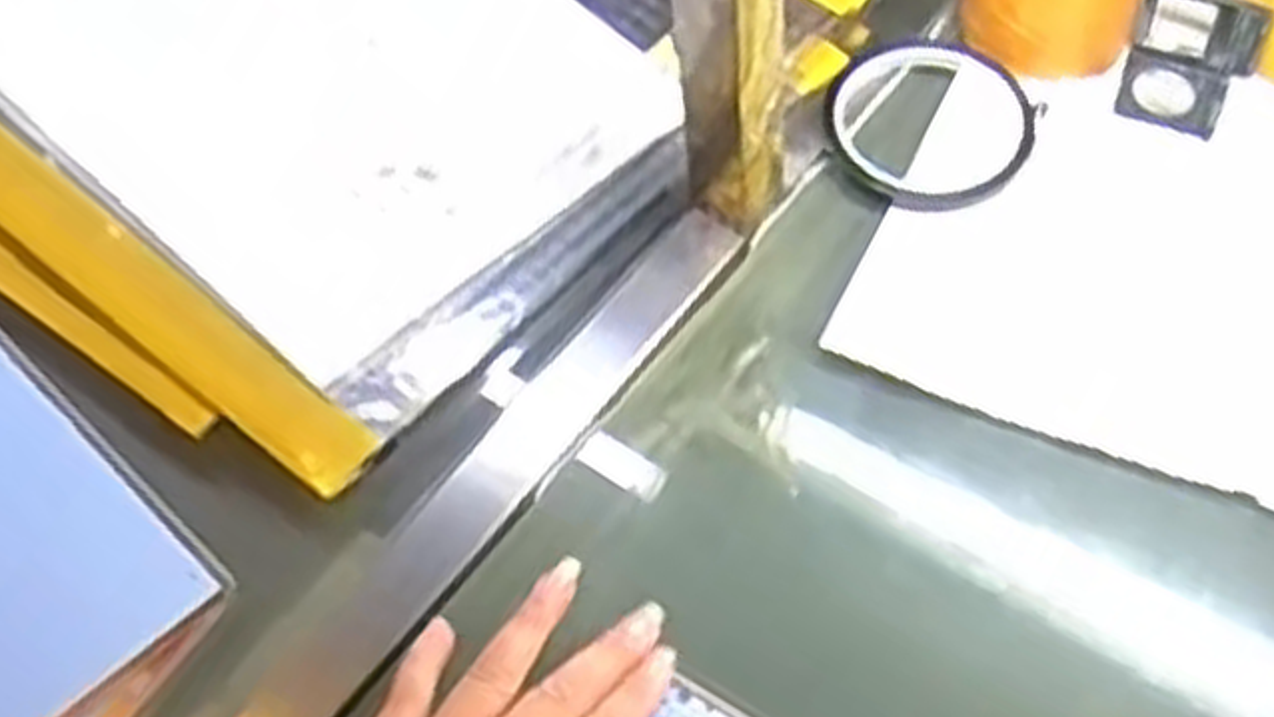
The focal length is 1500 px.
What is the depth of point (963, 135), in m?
0.66
